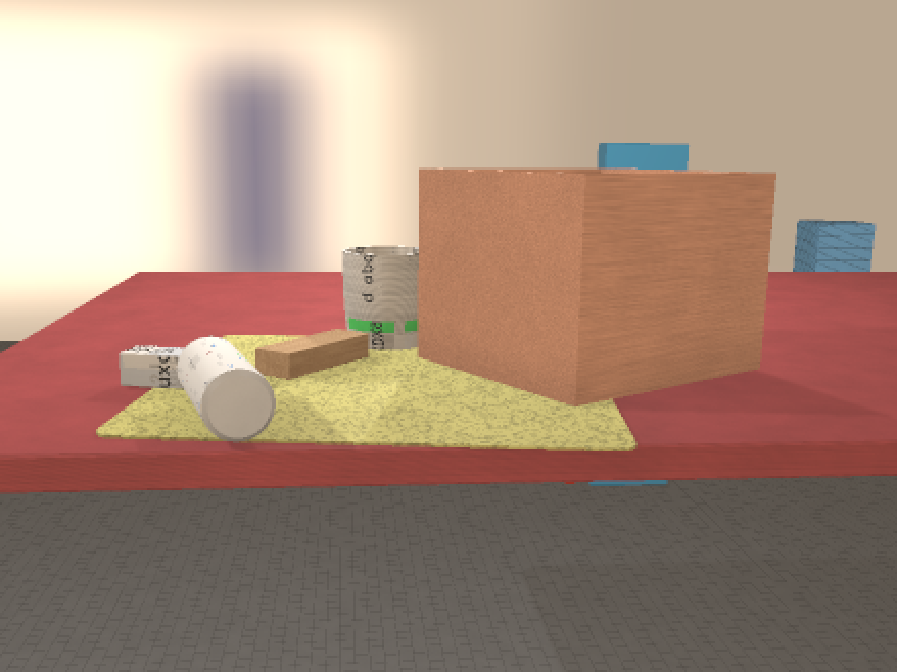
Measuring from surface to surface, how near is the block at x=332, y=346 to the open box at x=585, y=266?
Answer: about 5 centimeters
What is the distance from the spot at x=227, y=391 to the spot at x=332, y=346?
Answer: about 25 centimeters
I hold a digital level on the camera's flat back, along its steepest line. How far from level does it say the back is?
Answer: about 79 deg
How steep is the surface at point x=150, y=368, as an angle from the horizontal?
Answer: about 90 deg
